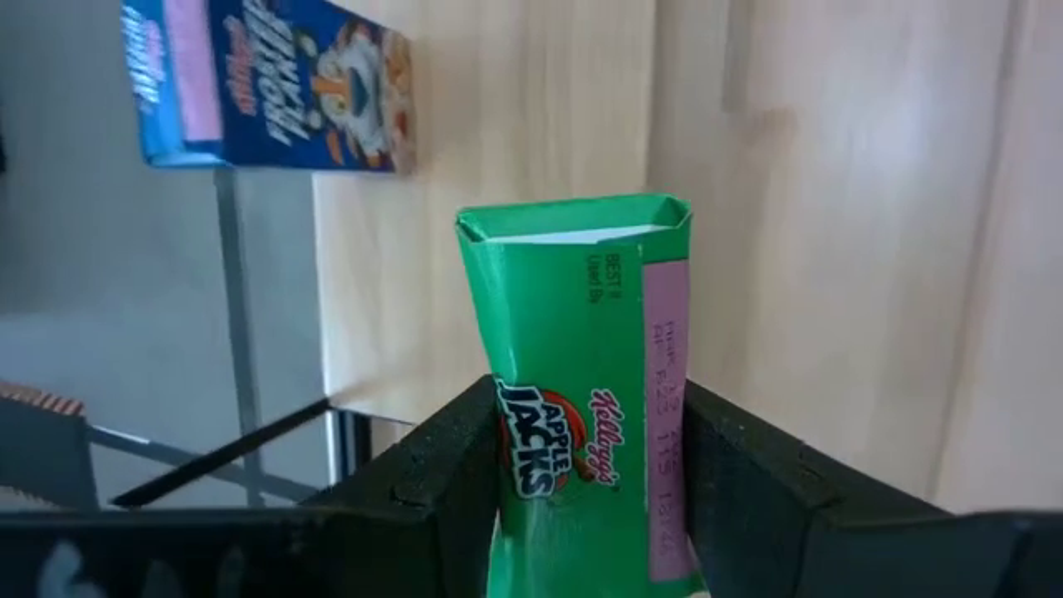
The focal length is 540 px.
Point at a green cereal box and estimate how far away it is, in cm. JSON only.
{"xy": [577, 273], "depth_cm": 7.9}
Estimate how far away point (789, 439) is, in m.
0.076
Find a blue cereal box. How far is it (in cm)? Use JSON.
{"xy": [271, 80], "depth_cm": 20.3}
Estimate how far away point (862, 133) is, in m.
0.258
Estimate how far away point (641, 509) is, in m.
0.086
